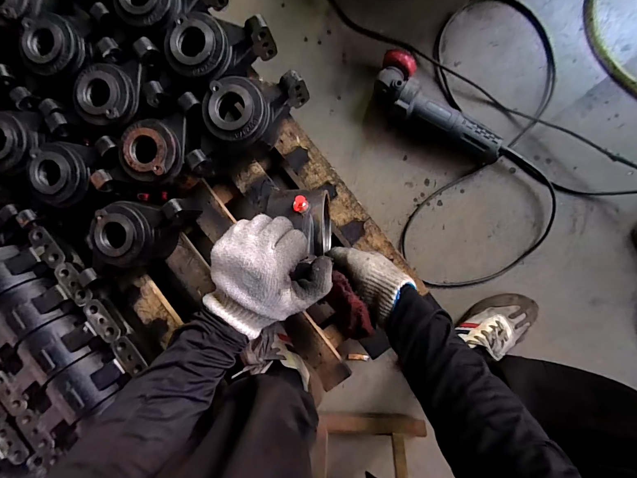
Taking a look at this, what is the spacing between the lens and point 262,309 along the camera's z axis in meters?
0.315

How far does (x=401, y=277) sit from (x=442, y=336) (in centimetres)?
8.0

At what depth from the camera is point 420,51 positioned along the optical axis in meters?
0.629

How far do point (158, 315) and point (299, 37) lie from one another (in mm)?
635

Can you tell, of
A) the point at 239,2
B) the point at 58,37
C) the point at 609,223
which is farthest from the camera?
the point at 239,2

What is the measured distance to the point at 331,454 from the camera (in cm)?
66.6

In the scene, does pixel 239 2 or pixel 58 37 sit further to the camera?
pixel 239 2

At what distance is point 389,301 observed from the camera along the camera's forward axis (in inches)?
14.73

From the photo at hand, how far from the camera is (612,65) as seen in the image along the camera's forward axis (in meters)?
0.565

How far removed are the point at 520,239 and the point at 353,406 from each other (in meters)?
0.480

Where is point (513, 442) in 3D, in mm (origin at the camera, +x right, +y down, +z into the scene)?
(162, 169, 260)

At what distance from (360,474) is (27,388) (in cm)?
64.0

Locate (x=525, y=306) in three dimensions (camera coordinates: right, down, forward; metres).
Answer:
(0.381, 0.125, 0.580)

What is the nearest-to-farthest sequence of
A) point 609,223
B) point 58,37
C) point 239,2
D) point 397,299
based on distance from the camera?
point 397,299, point 58,37, point 609,223, point 239,2

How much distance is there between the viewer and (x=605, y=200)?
583 mm

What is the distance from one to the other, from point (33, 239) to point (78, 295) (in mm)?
129

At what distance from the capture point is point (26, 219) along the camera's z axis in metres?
0.543

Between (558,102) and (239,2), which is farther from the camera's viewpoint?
(239,2)

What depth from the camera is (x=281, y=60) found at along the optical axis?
2.163ft

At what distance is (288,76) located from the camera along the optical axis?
477 millimetres

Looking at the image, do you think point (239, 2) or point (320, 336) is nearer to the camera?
point (320, 336)

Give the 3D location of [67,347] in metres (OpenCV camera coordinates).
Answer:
(-0.434, 0.187, 0.536)

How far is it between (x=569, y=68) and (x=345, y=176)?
1.482 feet
